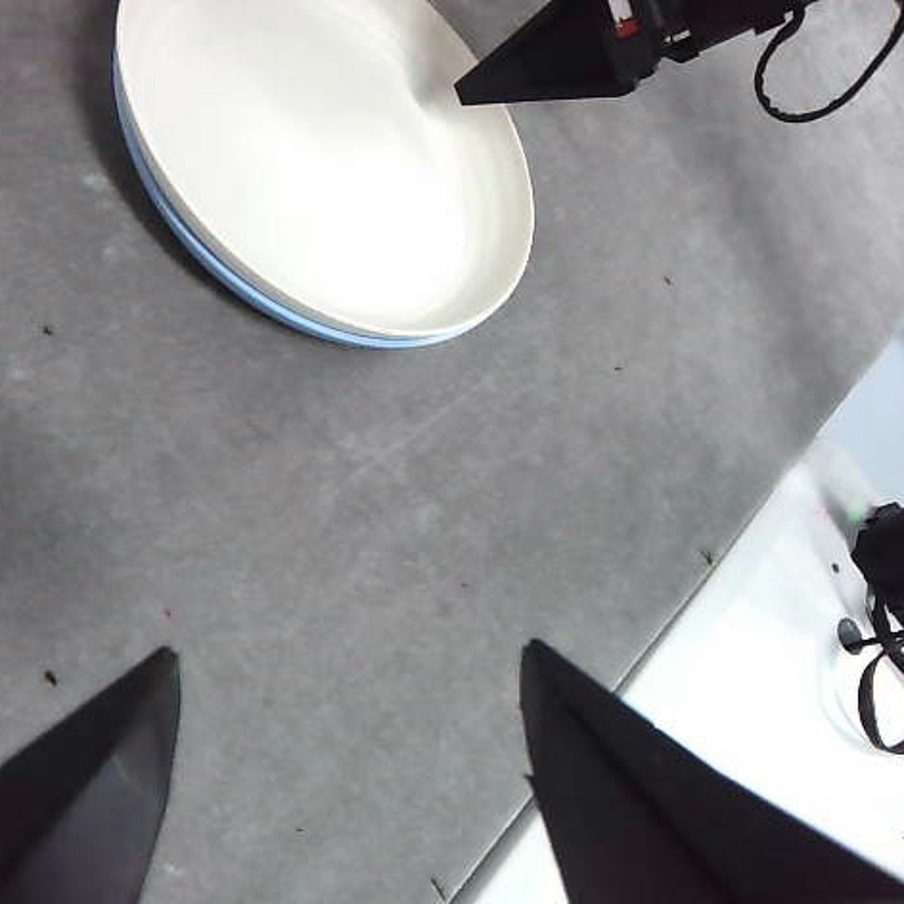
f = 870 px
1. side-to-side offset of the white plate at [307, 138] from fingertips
Looks like 22 millimeters to the left.
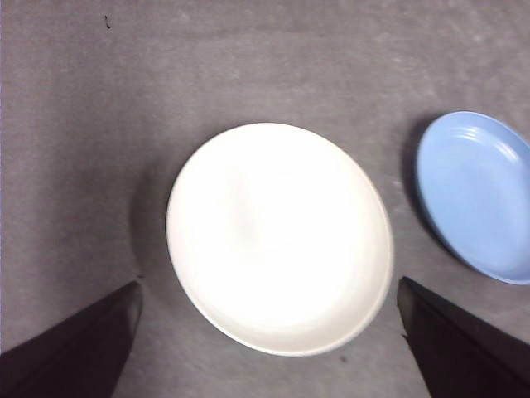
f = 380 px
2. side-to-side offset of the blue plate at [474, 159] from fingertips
Looks like 241 millimeters to the right.
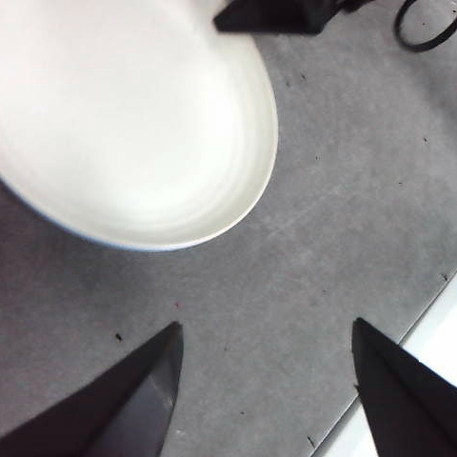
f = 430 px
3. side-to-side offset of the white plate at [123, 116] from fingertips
Looks like 97 millimeters to the left.
